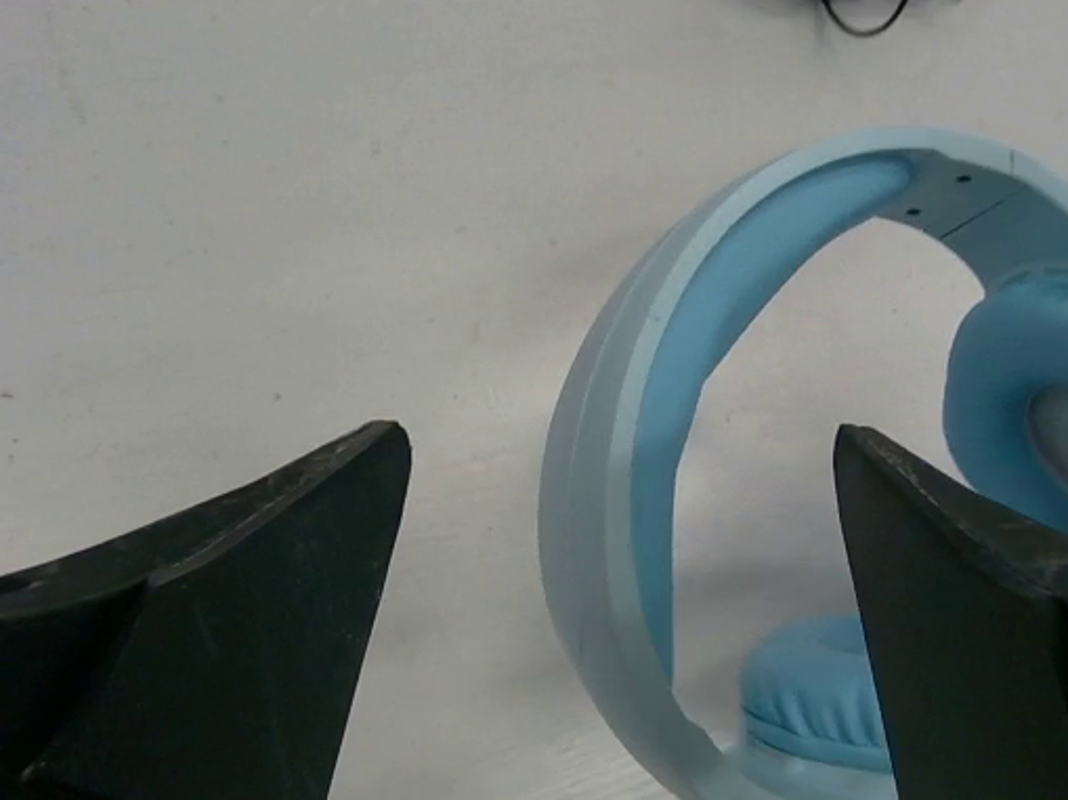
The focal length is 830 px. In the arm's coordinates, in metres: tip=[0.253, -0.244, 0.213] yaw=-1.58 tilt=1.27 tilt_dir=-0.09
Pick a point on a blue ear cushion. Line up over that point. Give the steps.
Blue ear cushion: at (810, 698)
Spot straight below the gripper: (602, 460)
Offset right in the picture ≈ 0.066 m
Offset up in the picture ≈ -0.045 m
Picture right, in the arm's axes = (cos(yaw), sin(yaw)) = (cos(-1.58), sin(-1.58)) = (-0.009, -1.000)
Picture up, in the arm's axes = (-sin(yaw), cos(yaw)) = (1.000, -0.009)
Move = offset right × picture right + offset up × picture up = 0.066 × (-0.009, -1.000) + (-0.045) × (1.000, -0.009) = (-0.046, -0.066) m
Goal = tip + move = (0.253, -0.244) + (-0.046, -0.066) = (0.207, -0.310) m
Length of the move = √((-0.046)² + (-0.066)²) = 0.080 m
Already lined up (within 0.02 m)? 0.080 ≥ 0.02, so no
